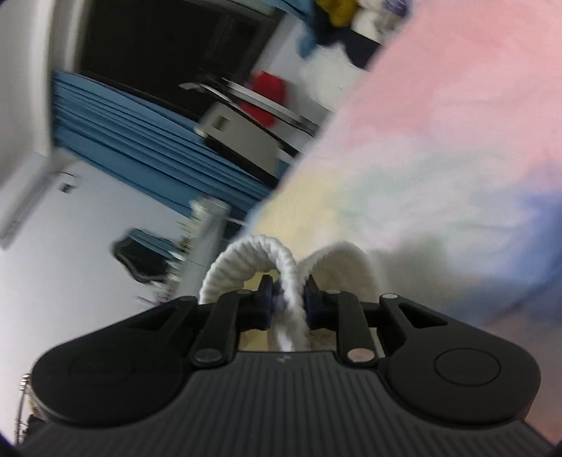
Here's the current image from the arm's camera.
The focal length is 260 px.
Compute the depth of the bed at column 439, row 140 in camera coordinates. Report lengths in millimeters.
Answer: It's roughly 237 mm from the lens.
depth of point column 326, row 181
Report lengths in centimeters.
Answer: It's roughly 44.1 cm from the lens.
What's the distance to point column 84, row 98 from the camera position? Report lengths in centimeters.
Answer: It's roughly 147.0 cm from the lens.
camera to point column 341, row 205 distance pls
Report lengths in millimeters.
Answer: I'd estimate 384 mm.
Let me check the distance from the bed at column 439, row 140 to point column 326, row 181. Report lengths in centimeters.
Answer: roughly 22.6 cm
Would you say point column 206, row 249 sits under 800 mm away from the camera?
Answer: No.
